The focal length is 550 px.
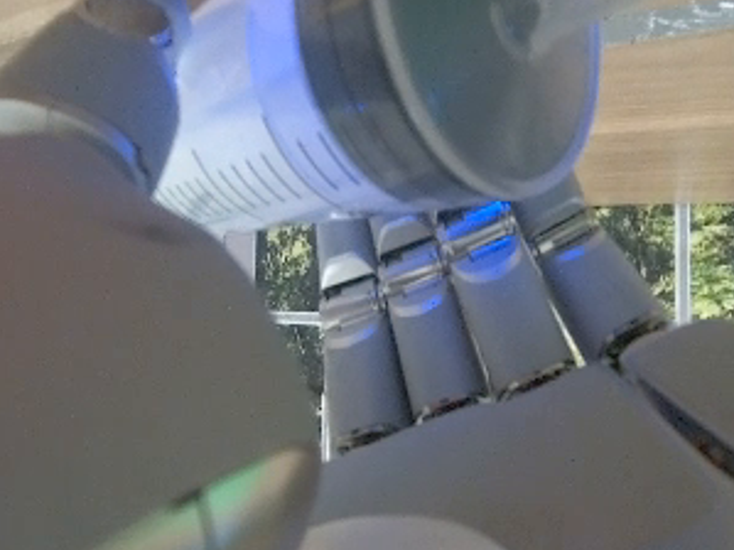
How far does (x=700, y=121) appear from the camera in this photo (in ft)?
0.795

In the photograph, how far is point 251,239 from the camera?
653 mm

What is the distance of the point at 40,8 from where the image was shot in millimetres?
225

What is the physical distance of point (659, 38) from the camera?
18.0 cm

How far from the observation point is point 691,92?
21.6 cm

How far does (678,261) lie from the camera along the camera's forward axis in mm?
391

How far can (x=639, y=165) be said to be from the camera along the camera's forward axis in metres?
0.319
